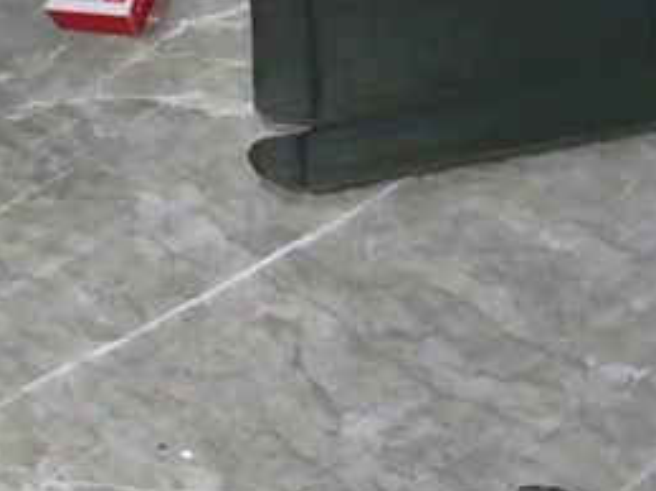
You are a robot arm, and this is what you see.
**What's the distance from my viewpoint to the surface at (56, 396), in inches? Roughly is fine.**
That's 15 inches.

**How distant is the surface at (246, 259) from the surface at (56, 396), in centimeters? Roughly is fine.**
Roughly 8 centimeters.

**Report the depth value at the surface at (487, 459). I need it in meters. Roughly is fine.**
0.33 meters, roughly.

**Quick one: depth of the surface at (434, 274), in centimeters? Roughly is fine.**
Somewhere near 36 centimeters.

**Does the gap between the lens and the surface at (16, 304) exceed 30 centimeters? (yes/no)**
Yes.

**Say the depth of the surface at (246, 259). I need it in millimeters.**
Around 377 millimeters.

